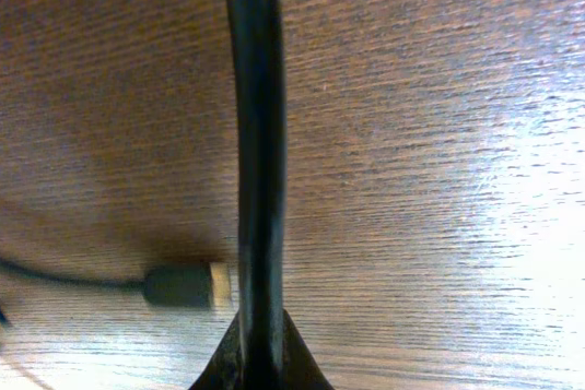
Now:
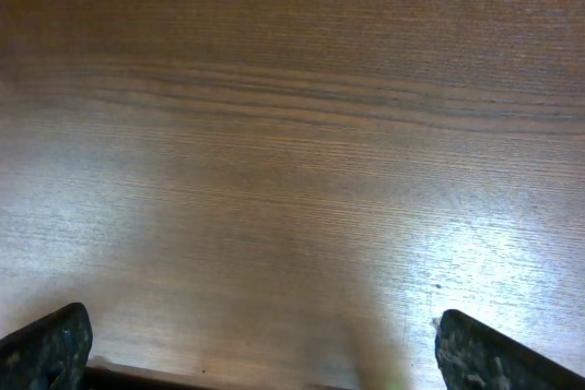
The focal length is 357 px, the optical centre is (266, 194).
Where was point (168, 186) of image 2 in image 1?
out of view
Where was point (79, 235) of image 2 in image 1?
out of view
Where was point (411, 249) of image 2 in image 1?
out of view
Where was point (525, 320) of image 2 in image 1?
out of view
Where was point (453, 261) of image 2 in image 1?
out of view
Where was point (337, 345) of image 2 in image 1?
out of view
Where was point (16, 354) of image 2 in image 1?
on the gripper
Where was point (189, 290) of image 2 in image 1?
out of view
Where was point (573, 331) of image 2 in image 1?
out of view
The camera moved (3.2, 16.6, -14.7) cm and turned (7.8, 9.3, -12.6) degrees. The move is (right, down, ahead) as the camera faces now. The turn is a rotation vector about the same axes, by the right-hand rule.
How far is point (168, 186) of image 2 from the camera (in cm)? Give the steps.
Same point in image 1: out of view, so can't triangulate
Estimated depth ~ 30.8 cm
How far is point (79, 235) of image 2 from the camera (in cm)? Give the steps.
Same point in image 1: out of view, so can't triangulate
Estimated depth ~ 34.7 cm
